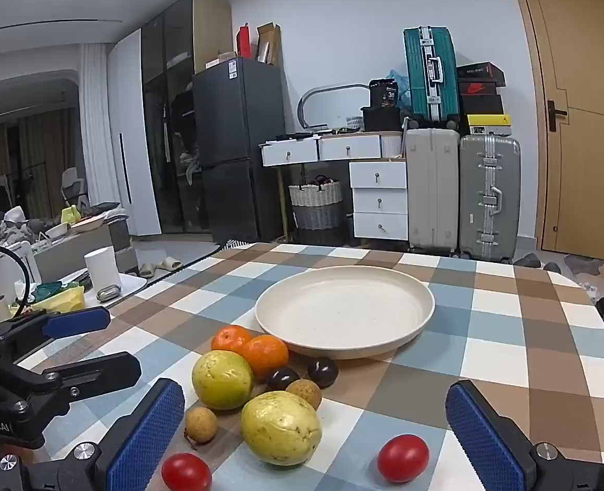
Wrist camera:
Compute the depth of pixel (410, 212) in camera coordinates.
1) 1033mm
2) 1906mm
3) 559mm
2

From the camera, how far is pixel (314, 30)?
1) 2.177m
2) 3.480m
1

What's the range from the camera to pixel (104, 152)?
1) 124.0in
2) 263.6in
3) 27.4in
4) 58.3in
1

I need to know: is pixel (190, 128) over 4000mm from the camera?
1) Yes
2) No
2

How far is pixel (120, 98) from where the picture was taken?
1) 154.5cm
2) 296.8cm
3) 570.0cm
2

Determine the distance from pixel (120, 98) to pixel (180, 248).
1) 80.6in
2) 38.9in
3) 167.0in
1

